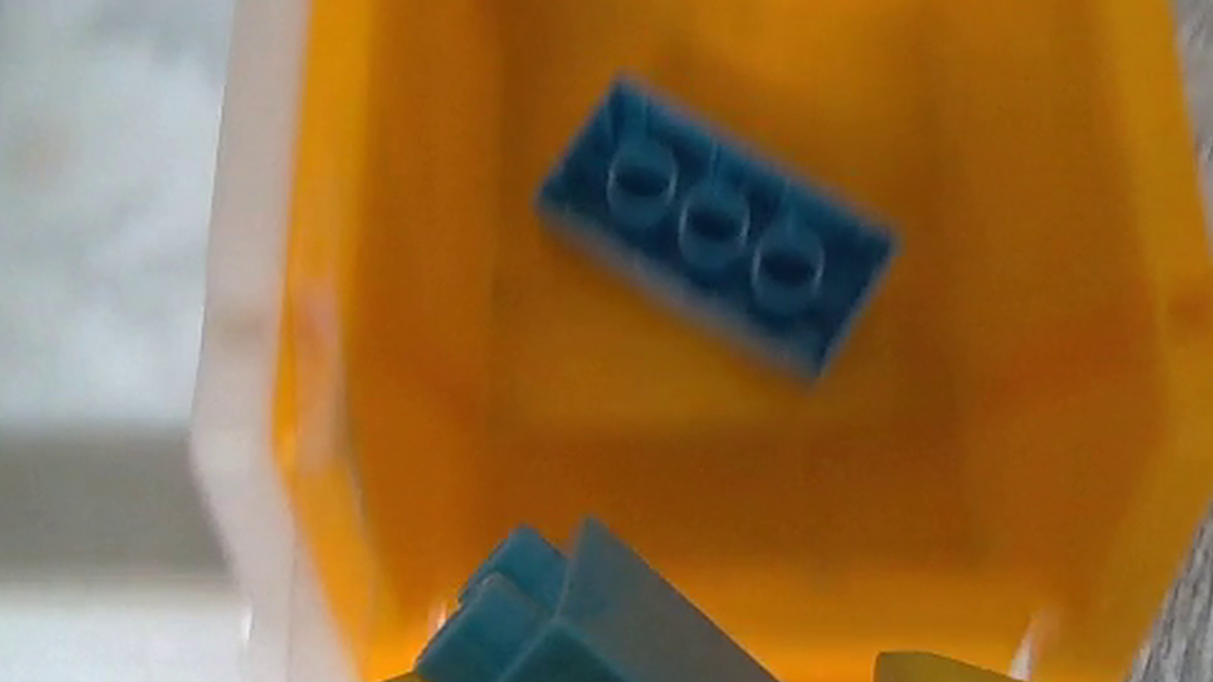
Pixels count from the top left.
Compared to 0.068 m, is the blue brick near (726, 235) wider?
No
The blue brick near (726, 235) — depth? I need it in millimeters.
Roughly 186 mm
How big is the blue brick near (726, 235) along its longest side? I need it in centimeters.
Roughly 6.2 cm
